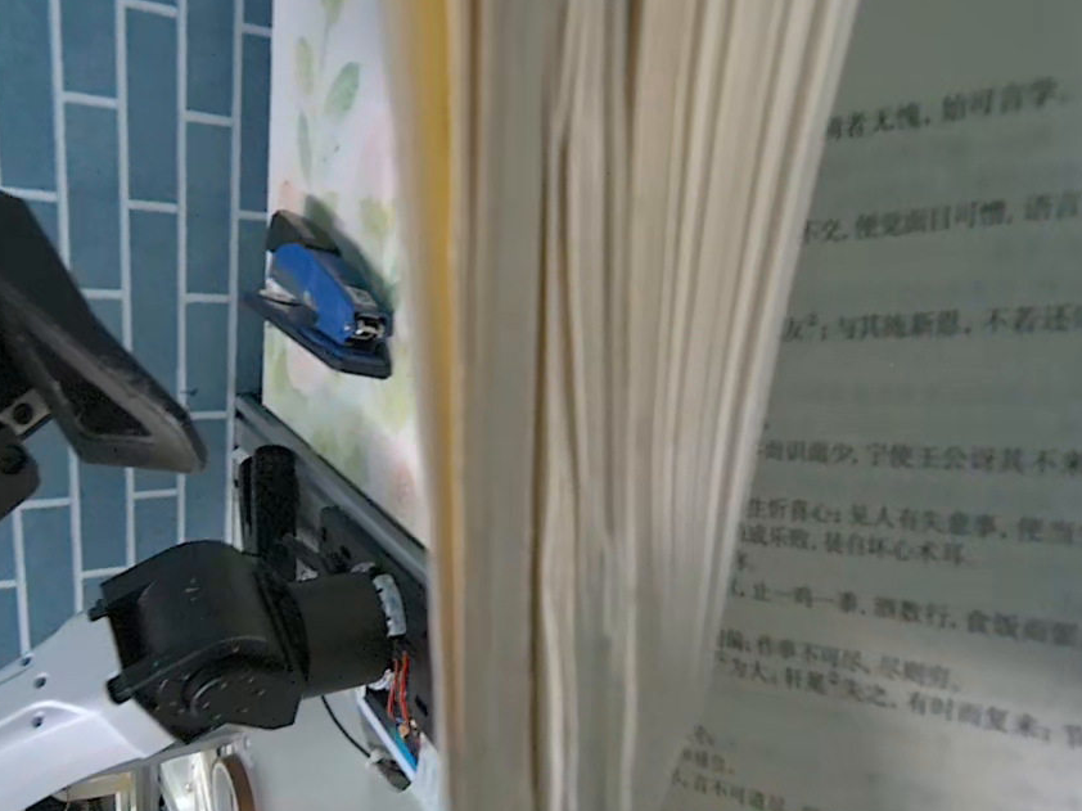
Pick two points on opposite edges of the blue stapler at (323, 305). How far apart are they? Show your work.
True size ≈ 6.6 cm
Endpoints: (297, 343), (360, 252)
Apparent size = sqrt((360 - 297)^2 + (343 - 252)^2) = 111 px
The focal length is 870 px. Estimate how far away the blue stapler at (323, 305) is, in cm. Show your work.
Distance from the camera = focal length * true size / apparent size = 870 * 6.6 / 111 = 51.7 cm
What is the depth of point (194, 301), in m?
0.691
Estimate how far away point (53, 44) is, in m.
0.584
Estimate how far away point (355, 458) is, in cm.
54.8
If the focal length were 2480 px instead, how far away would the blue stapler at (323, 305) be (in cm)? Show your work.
Distance from the camera = focal length * true size / apparent size = 2480 * 6.6 / 111 = 147.5 cm
